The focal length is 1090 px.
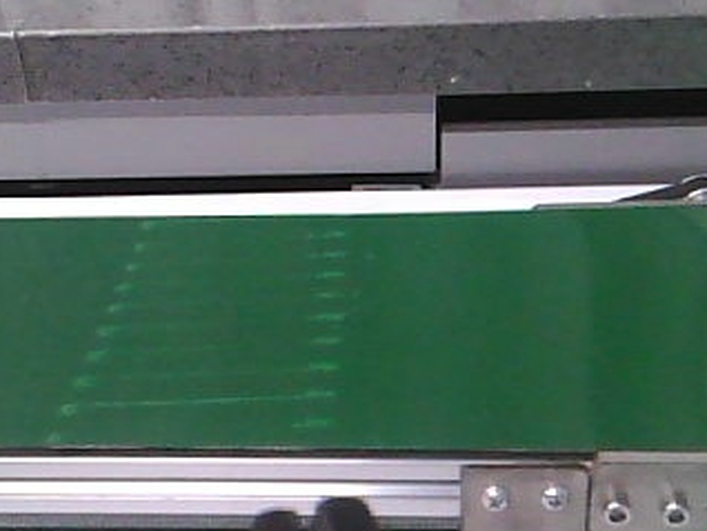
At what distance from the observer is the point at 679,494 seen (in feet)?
0.947

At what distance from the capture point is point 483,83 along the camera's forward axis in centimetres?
57.2

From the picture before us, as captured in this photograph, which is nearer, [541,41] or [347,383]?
[347,383]

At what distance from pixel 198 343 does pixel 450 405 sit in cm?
8.5

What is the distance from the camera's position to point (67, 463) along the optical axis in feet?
0.983

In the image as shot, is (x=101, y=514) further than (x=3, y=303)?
No

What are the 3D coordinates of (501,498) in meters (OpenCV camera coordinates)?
(0.040, 0.063, 0.295)

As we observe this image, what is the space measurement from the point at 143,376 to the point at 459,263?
0.122m

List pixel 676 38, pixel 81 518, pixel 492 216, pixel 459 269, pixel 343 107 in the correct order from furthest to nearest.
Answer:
pixel 343 107 > pixel 676 38 > pixel 492 216 > pixel 459 269 > pixel 81 518

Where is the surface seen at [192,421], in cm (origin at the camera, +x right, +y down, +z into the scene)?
(-4.6, 4.4, 31.0)

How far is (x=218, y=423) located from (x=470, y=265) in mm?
119

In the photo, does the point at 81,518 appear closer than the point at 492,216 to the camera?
Yes

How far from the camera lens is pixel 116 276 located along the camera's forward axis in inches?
15.21

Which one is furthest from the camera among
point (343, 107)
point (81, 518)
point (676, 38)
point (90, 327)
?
point (343, 107)

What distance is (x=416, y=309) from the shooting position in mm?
361

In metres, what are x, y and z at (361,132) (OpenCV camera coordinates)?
(0.004, -0.073, 0.602)

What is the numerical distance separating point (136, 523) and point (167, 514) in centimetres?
1.1

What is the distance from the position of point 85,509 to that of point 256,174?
1.107 ft

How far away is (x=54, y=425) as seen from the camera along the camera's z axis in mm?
309

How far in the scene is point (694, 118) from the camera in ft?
1.970

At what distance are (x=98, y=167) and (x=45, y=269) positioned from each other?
0.234m

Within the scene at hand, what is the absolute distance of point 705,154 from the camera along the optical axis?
1.986ft

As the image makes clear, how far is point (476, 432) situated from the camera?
0.987 ft
